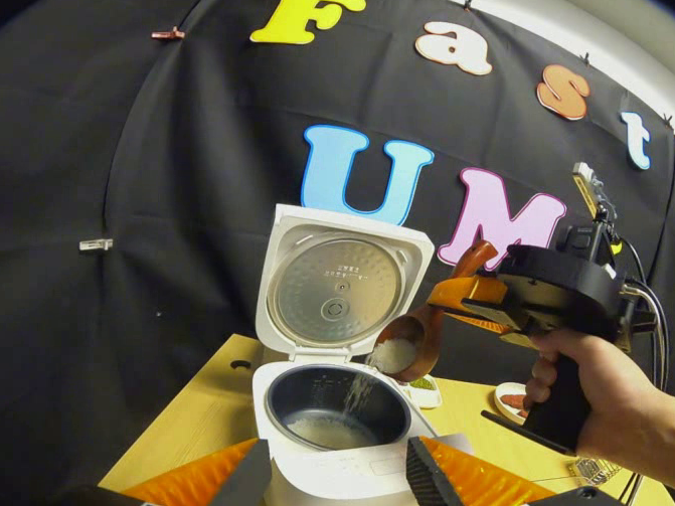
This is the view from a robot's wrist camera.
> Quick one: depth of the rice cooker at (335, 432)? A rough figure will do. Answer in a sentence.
The camera sees the rice cooker at (335, 432) at a depth of 0.44 m.
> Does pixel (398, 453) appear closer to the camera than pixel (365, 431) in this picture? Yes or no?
Yes.
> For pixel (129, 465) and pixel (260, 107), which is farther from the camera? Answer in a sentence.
Out of pixel (129, 465) and pixel (260, 107), the one further from the camera is pixel (260, 107).
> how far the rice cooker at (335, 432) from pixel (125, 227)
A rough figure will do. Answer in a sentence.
The direct distance between the rice cooker at (335, 432) and pixel (125, 227) works out to 0.77 m.
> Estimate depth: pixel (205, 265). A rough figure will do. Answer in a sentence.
The camera depth at pixel (205, 265) is 0.81 m.
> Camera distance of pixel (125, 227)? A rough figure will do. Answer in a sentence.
Measured from the camera, pixel (125, 227) is 0.74 m away.
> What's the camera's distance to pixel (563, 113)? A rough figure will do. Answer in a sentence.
The distance from the camera to pixel (563, 113) comes out to 0.75 m.
